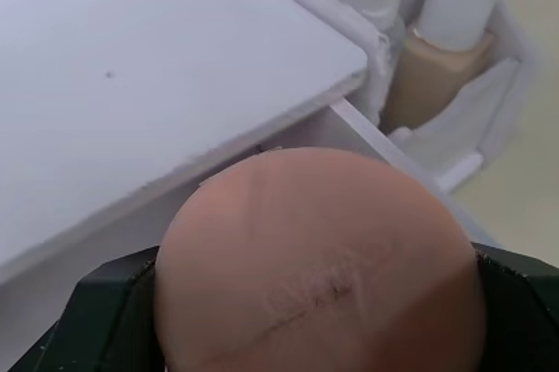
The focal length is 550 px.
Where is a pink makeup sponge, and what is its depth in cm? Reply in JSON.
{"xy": [317, 302], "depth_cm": 8.0}
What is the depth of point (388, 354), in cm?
7.7
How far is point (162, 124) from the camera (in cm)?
12.0
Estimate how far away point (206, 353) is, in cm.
7.8
